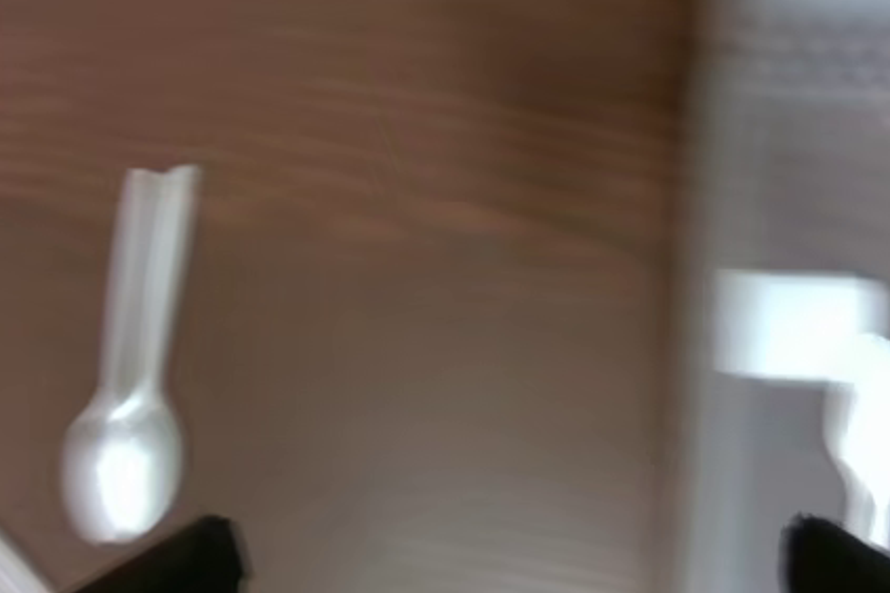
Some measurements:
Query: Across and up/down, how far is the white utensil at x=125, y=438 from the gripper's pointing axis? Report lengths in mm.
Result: left 171 mm, then down 113 mm
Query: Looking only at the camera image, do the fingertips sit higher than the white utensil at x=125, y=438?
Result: no
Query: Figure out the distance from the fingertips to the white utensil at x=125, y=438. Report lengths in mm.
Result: 271 mm
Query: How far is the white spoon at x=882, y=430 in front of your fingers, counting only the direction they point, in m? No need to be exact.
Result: 0.17 m
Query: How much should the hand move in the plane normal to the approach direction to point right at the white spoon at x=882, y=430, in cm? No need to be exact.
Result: right 16 cm, then down 10 cm
